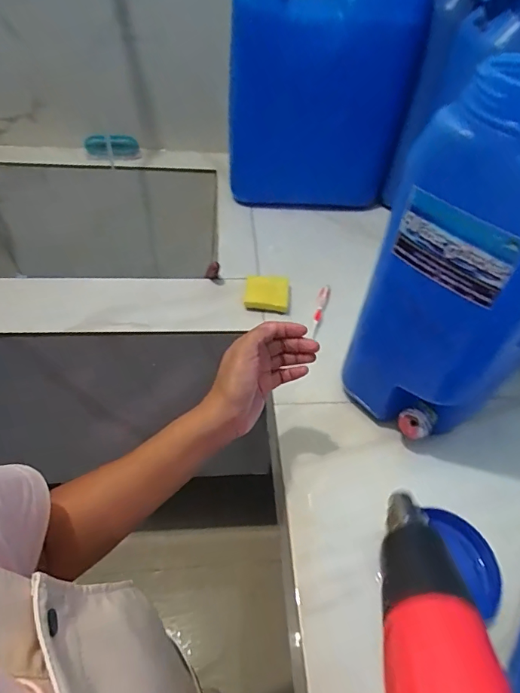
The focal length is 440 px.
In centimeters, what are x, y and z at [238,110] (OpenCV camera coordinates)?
(-4.2, -45.8, 84.5)

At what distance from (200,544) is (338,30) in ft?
4.213

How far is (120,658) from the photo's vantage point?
0.888ft

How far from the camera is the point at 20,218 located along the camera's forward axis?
4.029ft

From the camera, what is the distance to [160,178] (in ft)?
3.415

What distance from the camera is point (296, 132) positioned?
0.900 meters

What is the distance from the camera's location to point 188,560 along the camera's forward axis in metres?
1.256

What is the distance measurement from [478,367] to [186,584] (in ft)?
3.746

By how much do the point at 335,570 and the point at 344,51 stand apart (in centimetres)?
85.0

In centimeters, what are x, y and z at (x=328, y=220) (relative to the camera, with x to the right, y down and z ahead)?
(15.0, -27.4, 94.6)

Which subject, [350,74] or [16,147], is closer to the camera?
[350,74]

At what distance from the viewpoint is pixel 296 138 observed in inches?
35.88

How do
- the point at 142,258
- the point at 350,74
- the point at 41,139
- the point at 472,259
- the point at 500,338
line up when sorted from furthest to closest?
1. the point at 142,258
2. the point at 41,139
3. the point at 350,74
4. the point at 500,338
5. the point at 472,259

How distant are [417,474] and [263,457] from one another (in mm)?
464

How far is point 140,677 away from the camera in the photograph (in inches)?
11.07

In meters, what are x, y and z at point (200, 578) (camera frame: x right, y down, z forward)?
(-0.175, 0.676, 1.272)

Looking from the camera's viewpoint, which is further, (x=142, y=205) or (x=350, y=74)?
(x=142, y=205)

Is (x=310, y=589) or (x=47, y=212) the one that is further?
(x=47, y=212)

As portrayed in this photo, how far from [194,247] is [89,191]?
307mm

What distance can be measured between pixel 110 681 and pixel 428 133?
0.459 meters

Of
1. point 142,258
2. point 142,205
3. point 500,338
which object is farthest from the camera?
point 142,258

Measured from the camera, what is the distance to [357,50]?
804 millimetres

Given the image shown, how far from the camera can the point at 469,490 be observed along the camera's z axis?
0.544 m
